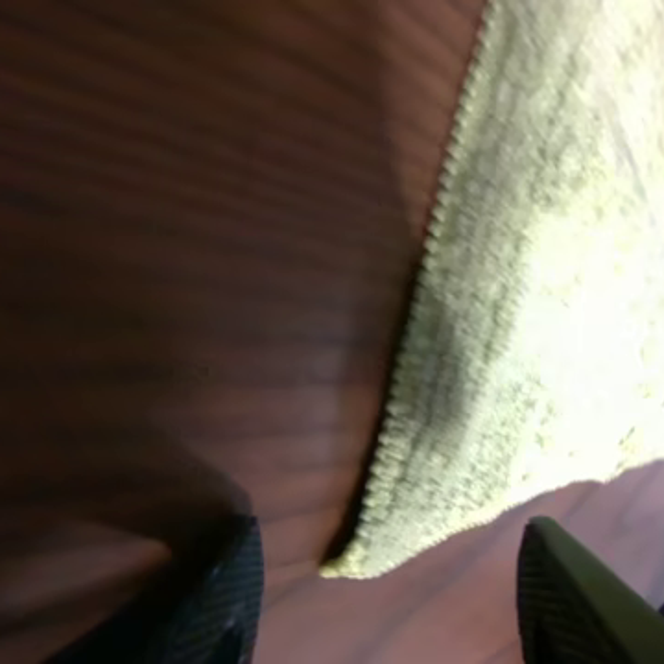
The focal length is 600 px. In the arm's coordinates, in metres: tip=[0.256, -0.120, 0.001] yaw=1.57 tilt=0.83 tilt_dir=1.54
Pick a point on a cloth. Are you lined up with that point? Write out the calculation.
Cloth: pixel (646, 113)
Going straight down, the gripper lands at: (302, 492)
Offset right in the image ≈ 0.110 m
Offset up in the image ≈ 0.055 m
Image right, in the arm's axes = (cos(yaw), sin(yaw)) = (cos(1.57), sin(1.57)) = (0.001, 1.000)
Image up, in the arm's axes = (-sin(yaw), cos(yaw)) = (-1.000, 0.001)
Move = offset right × image right + offset up × image up = 0.110 × (0.001, 1.000) + 0.055 × (-1.000, 0.001) = (-0.055, 0.110) m
Target = tip + move = (0.256, -0.120) + (-0.055, 0.110) = (0.201, -0.010) m
Distance to move = √((-0.055)² + 0.110²) = 0.123 m
Lined up (within 0.02 m)? 0.123 ≥ 0.02, so no
